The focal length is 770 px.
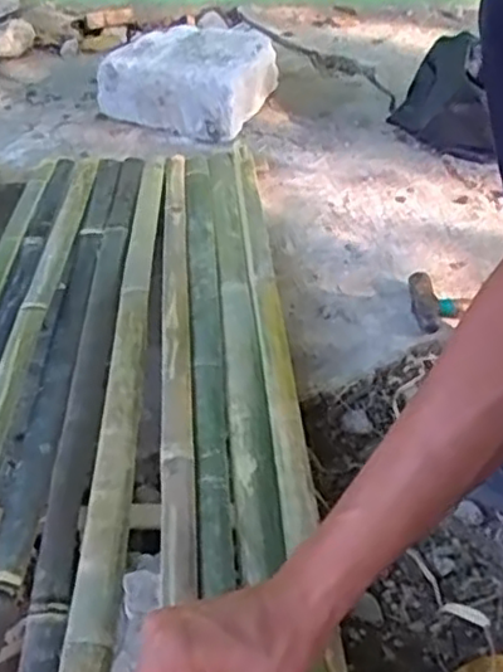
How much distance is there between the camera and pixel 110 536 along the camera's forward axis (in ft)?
1.91

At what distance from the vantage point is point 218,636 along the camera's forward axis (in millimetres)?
437

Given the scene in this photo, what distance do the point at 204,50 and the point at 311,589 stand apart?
90.6 cm

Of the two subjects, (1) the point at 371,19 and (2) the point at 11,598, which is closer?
(2) the point at 11,598

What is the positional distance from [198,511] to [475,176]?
0.72 metres

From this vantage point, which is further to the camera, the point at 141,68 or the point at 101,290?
the point at 141,68

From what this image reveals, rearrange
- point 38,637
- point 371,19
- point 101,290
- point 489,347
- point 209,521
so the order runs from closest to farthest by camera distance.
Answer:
point 489,347
point 38,637
point 209,521
point 101,290
point 371,19

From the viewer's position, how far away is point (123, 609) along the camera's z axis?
0.55 m

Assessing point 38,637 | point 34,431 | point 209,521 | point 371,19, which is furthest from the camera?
point 371,19

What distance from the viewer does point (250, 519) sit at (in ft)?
1.98

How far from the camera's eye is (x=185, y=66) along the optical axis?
3.635ft

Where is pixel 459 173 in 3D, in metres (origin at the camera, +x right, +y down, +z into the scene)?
(0.297, -0.233, 1.103)

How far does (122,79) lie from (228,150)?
20.8 centimetres

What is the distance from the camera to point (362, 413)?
767 mm

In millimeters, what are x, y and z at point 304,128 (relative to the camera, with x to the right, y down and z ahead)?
(83, -322, 1189)

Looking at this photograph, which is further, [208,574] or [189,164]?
[189,164]

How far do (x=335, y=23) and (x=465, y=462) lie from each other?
46.86 inches

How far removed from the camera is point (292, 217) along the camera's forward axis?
1.01 metres

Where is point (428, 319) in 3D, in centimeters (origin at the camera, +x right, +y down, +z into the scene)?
(19.0, -1.9, 84.0)

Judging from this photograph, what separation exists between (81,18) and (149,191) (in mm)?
645

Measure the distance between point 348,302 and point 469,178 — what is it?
1.138 feet

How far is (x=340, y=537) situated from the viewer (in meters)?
0.46

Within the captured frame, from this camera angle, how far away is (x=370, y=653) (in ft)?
1.98
